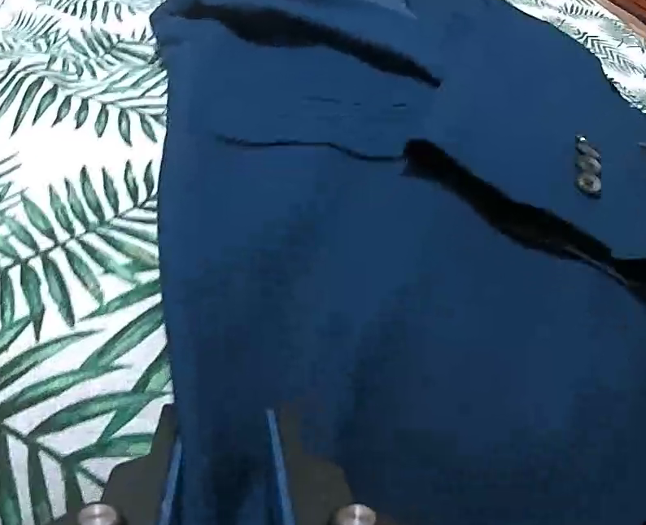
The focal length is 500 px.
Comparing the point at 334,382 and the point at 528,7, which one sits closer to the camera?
the point at 334,382

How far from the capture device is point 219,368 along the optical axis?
12.3 centimetres

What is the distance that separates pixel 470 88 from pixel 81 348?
0.775ft

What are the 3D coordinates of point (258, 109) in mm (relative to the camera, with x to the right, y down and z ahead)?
(-27, -69, 216)

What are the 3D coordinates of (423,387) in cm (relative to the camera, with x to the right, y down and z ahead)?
(3.0, 3.5, 14.0)

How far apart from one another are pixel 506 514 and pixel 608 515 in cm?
3.9

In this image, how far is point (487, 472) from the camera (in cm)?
12.7

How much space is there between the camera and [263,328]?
0.448 ft

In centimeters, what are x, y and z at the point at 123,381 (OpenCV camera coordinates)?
(-5.3, 3.2, 12.4)

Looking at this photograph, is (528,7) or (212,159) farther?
(528,7)

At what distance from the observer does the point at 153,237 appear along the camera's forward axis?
6.37 inches

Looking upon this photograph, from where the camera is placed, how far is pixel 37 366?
12.0 cm

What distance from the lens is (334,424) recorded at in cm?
12.6

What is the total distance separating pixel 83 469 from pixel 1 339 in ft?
0.156

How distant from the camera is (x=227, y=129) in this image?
19.8cm

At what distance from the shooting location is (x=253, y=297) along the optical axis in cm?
14.2

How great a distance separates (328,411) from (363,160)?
0.112 meters

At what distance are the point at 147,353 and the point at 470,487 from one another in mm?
97

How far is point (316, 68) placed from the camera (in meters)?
0.273

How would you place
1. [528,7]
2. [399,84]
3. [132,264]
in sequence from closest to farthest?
[132,264]
[399,84]
[528,7]

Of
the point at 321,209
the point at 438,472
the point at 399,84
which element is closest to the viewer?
the point at 438,472

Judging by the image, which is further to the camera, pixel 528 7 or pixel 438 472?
pixel 528 7

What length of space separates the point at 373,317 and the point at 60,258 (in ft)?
0.337
